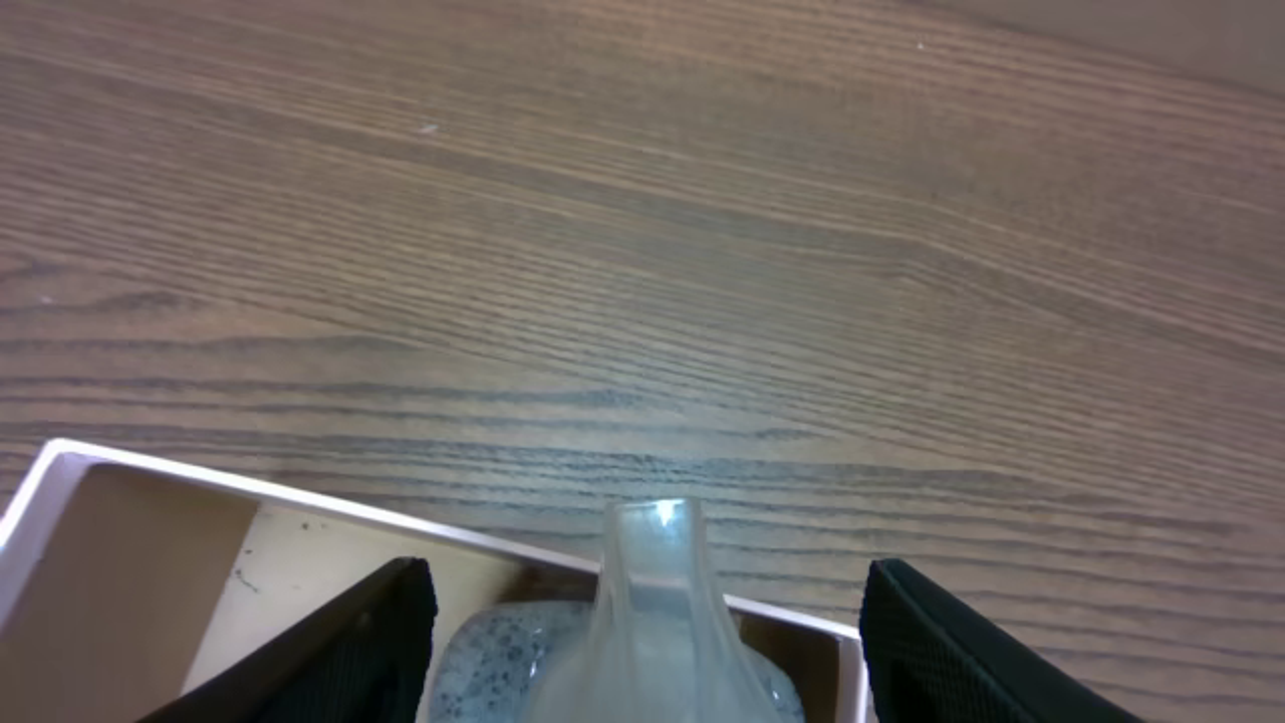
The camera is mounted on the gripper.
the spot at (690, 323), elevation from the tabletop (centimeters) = 0.0
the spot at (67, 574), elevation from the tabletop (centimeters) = 8.3
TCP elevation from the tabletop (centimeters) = 15.4
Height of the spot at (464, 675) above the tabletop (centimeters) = 10.1
